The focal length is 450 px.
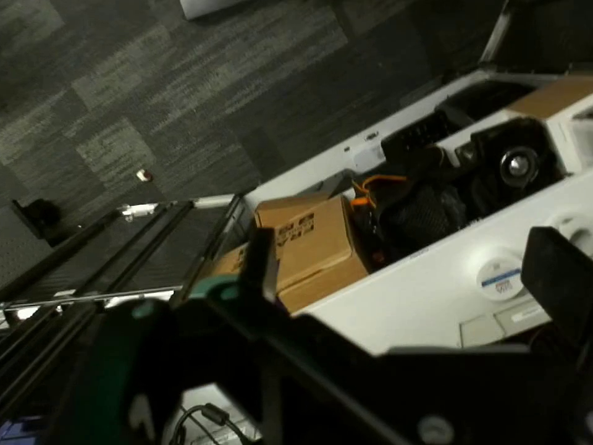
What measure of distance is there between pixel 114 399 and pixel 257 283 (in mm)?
47

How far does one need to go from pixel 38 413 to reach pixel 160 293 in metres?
0.279

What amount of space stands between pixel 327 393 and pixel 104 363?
0.043 meters

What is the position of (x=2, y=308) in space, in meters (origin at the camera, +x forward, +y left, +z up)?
(0.907, 0.559, -0.165)

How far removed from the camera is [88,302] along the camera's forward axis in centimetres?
88.0

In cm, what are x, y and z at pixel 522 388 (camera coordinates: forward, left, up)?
(8.2, -4.2, -3.1)

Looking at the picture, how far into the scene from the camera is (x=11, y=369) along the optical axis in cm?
71.2

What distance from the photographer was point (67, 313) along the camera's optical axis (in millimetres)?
858

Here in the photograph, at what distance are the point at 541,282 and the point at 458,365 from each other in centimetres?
7.4

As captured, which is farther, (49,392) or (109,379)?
(49,392)

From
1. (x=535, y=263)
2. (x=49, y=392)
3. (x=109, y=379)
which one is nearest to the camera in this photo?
(x=109, y=379)

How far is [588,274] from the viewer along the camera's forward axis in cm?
12.2

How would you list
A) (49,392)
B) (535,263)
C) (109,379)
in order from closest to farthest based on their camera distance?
(109,379) → (535,263) → (49,392)

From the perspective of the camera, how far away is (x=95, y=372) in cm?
8.7

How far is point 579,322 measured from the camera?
12.4cm

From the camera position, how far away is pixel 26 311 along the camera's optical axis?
0.904 meters

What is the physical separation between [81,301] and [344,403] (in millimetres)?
912

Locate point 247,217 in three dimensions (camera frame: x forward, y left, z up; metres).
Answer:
(1.331, 0.141, 0.014)

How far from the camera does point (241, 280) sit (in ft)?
0.388

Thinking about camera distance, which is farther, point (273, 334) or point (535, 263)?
point (535, 263)

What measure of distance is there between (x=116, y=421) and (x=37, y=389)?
0.705m

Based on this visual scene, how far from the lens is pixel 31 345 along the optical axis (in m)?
0.769
